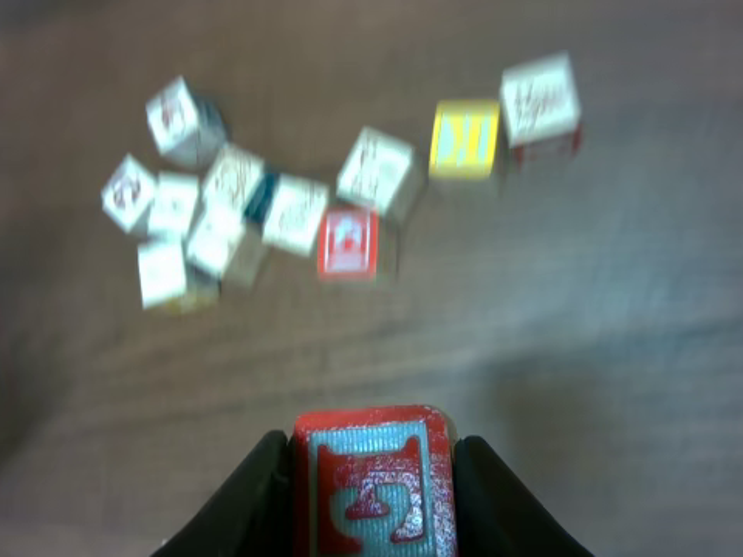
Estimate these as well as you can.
Query: From the camera's view, is it untrue that the white cube near [183, 115] is not to the left of the yellow cube near [465, 129]?
Result: yes
Query: Put a dot at the midpoint of the white cube near [183, 115] and the yellow cube near [465, 129]: is the yellow cube near [465, 129] to the dot's right or left?
Result: right
